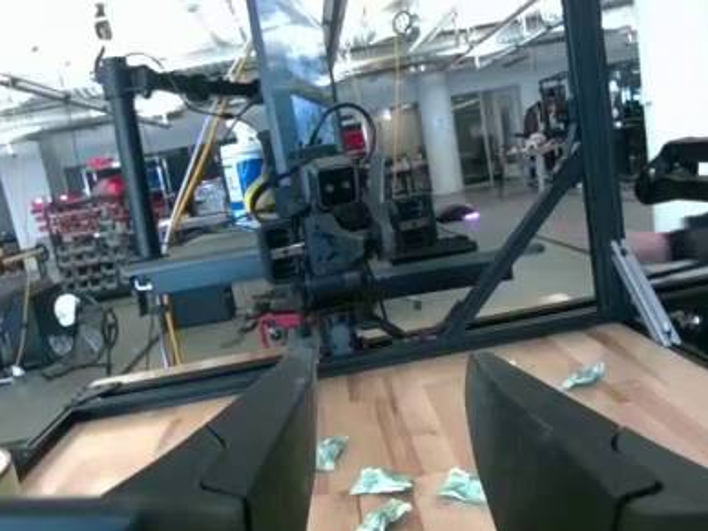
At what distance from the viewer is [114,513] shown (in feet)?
0.112

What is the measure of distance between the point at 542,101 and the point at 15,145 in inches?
132.75

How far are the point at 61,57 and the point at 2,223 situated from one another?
3.766 ft

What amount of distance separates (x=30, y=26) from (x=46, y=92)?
395 millimetres

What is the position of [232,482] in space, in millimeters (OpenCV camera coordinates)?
(-13, 22, 60)

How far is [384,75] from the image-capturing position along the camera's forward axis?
3.759 m

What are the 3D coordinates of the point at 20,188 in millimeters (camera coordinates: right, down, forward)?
(-2199, -505, 3827)

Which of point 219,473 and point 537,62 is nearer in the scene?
point 219,473

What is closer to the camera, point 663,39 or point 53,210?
point 663,39

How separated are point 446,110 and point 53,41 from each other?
2.493 m

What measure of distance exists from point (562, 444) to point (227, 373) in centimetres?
58.6

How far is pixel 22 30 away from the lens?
11.819 ft

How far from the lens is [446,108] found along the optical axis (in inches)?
143.74

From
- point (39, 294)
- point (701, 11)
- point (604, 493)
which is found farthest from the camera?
point (39, 294)

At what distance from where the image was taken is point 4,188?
3.810 metres

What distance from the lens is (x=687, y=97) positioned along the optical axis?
2621mm

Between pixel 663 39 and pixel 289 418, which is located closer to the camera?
pixel 289 418

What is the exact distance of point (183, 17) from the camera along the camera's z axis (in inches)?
147.90

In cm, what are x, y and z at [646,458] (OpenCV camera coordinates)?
(3.3, 2.2, 6.7)

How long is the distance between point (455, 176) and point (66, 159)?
253.9 centimetres

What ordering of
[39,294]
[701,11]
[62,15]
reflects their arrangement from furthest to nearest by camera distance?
[62,15] → [39,294] → [701,11]

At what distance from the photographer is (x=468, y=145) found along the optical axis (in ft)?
12.052

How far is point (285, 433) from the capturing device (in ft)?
0.240
